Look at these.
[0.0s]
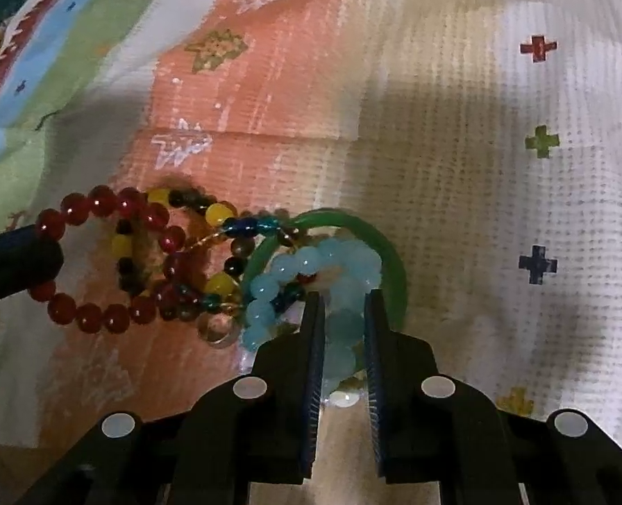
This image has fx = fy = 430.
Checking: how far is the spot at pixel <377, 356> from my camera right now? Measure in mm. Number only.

91

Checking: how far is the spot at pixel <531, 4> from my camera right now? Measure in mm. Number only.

188

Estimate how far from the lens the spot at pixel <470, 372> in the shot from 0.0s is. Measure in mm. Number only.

151

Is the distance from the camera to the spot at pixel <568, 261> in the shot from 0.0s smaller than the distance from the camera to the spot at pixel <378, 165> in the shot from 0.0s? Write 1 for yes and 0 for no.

1

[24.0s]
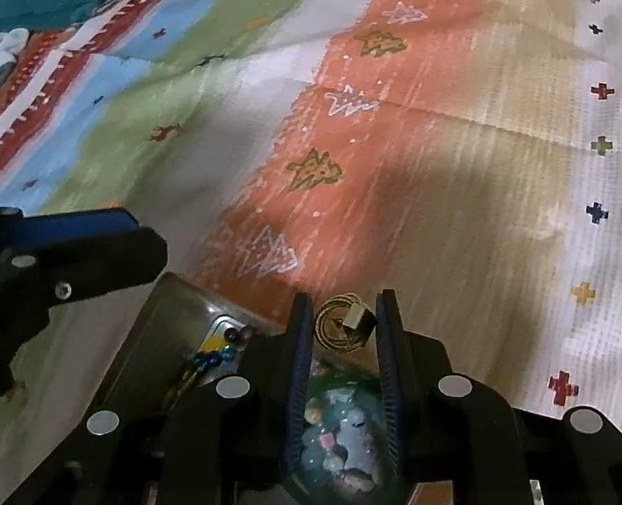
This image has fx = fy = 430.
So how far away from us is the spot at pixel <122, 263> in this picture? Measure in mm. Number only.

119

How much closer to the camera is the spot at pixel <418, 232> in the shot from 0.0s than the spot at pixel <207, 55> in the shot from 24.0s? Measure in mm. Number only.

201

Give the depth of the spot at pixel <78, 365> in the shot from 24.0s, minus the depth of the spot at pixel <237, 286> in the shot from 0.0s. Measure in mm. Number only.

55

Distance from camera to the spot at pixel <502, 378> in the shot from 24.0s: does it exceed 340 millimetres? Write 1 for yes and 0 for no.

0

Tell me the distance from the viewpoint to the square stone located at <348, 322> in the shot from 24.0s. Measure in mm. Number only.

124

